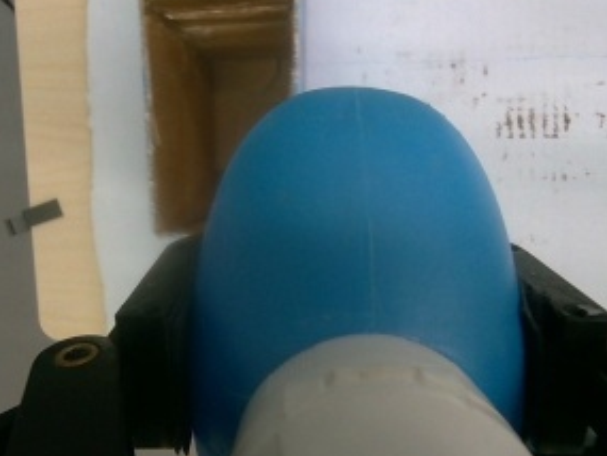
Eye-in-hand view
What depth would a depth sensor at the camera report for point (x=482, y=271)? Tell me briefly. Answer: 77mm or so.
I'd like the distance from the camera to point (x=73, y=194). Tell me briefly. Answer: About 502mm from the camera.
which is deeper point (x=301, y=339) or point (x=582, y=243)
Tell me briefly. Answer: It would be point (x=582, y=243).
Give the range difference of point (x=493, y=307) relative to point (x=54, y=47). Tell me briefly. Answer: -407mm.
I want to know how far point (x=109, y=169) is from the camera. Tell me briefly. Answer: Looks like 485mm.
